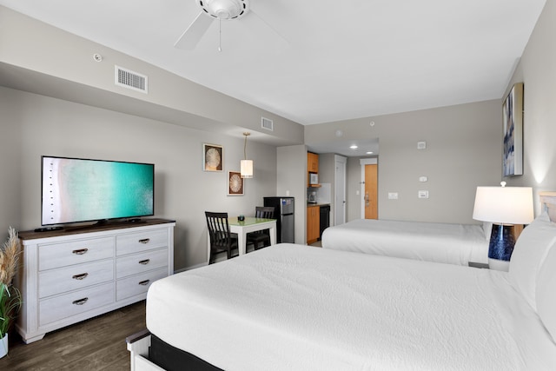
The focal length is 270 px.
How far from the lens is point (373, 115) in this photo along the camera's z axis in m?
4.74

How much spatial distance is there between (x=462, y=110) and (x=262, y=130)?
9.95ft

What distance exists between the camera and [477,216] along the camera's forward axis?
223 centimetres

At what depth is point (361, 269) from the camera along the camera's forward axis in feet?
5.83

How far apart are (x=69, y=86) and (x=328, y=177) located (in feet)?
18.5

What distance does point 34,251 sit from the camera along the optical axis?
2223 millimetres

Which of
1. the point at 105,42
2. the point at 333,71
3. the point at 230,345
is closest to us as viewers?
the point at 230,345

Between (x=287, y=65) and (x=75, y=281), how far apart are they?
2.85 metres

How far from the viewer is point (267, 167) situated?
18.4ft

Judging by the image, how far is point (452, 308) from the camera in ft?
3.88

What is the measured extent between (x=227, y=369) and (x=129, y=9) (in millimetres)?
2320

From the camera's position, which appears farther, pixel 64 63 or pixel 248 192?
pixel 248 192

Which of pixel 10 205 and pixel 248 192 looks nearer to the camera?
pixel 10 205

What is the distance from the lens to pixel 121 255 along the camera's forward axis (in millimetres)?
2781

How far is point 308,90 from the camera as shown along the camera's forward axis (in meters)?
3.56

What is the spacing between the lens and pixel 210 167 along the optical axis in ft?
14.3

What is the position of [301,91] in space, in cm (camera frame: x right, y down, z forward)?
(31, -123, 359)

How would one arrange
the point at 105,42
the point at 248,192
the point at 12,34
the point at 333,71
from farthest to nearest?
the point at 248,192
the point at 333,71
the point at 105,42
the point at 12,34

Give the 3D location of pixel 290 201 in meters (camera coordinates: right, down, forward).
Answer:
(0.25, 0.31, 5.46)

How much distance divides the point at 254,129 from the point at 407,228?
257cm

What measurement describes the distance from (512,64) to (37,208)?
4.93 m

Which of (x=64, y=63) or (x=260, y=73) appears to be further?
(x=260, y=73)

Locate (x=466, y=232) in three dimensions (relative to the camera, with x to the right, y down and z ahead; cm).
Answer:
(210, 52, 307)
